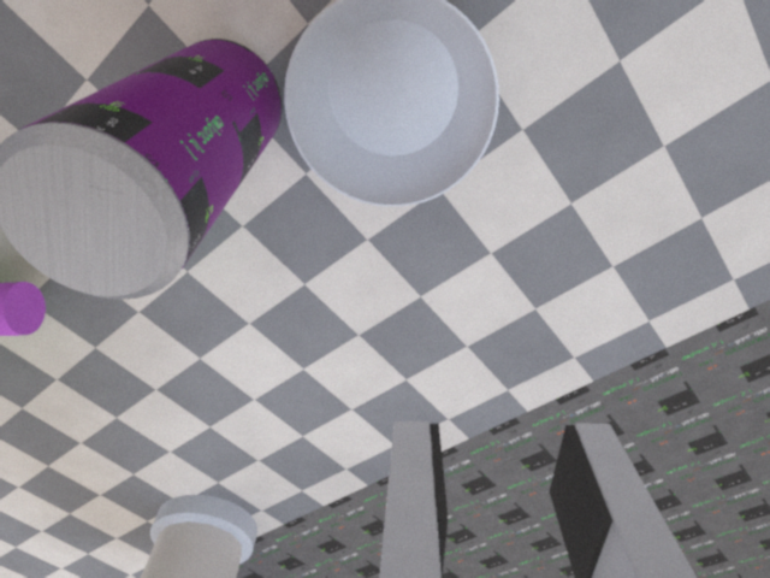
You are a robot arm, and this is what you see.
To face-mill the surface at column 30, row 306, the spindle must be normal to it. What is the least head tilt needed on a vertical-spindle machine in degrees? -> 90
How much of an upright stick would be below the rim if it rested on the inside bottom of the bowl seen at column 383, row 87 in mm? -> 28
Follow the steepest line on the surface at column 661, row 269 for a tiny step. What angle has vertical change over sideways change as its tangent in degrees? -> 0
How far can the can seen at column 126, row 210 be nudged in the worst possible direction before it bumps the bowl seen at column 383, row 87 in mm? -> 8
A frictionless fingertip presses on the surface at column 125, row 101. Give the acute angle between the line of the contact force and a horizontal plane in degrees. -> 0
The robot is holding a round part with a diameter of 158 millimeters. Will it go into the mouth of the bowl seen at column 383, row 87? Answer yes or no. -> no
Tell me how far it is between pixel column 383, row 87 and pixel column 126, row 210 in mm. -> 142
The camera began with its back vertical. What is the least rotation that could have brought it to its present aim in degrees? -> 55
